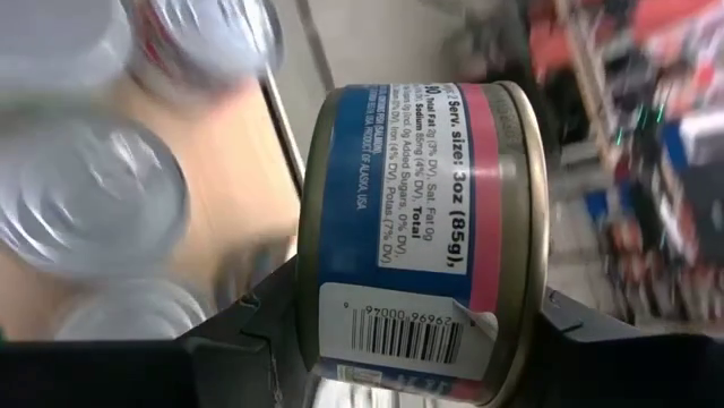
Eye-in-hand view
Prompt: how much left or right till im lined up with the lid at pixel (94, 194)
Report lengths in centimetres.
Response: left by 14.4

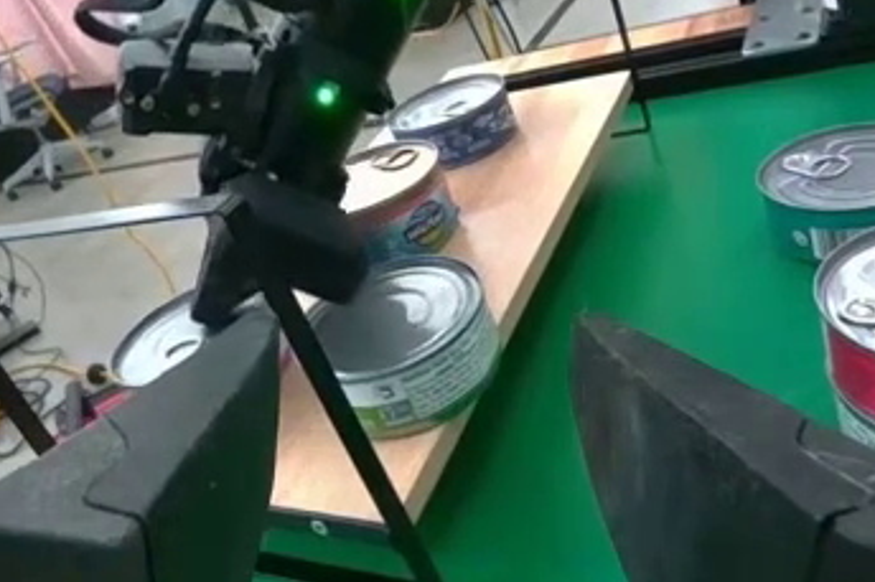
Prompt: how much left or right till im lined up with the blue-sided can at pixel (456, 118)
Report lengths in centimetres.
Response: right by 5.5

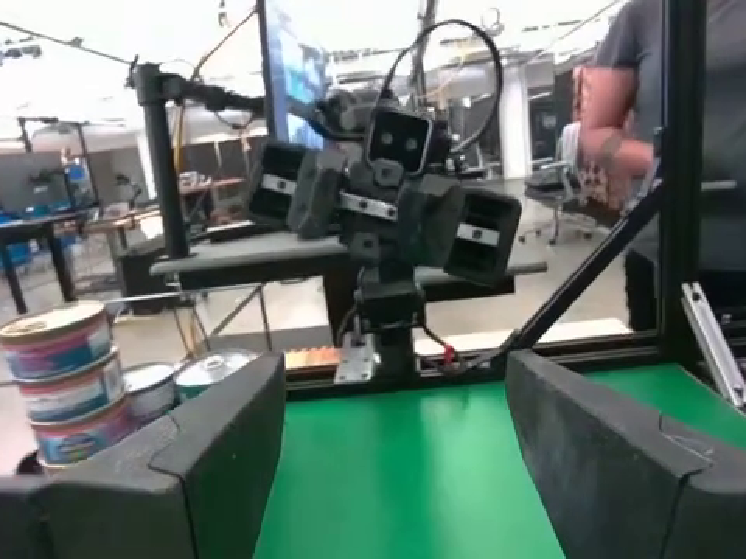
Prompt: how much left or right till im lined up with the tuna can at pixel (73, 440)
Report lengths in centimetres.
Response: left by 24.7

